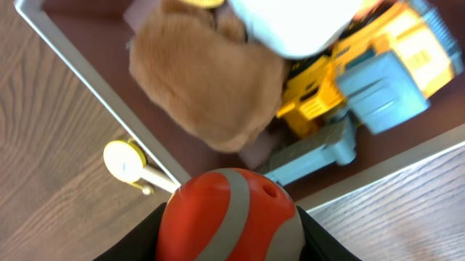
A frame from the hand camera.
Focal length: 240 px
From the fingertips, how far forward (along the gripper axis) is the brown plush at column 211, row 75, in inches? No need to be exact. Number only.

2

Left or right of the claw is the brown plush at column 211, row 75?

left

